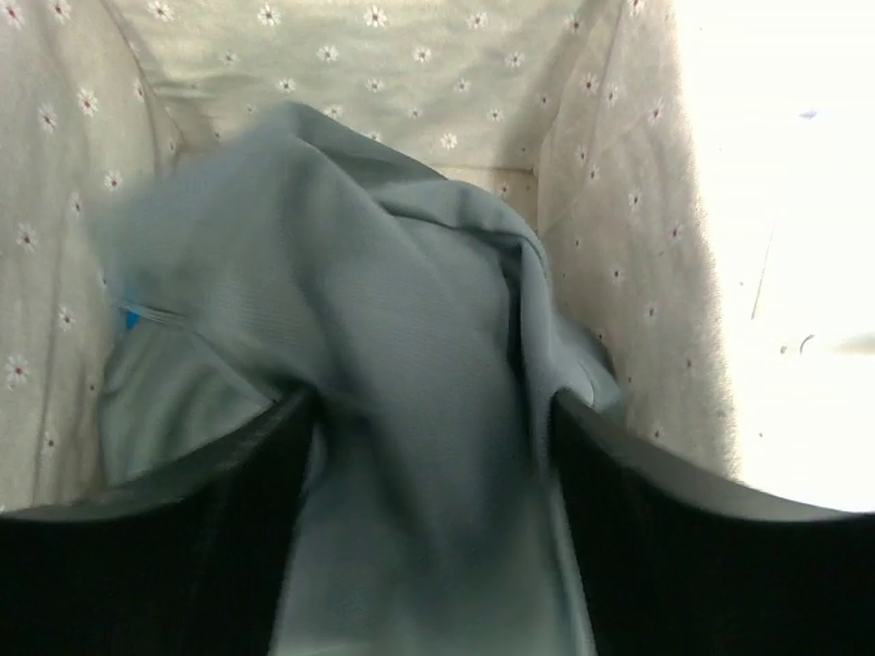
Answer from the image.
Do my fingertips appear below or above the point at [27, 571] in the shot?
above
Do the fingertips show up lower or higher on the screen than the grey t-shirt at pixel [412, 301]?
lower
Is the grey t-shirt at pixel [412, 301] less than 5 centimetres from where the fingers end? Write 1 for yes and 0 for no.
1
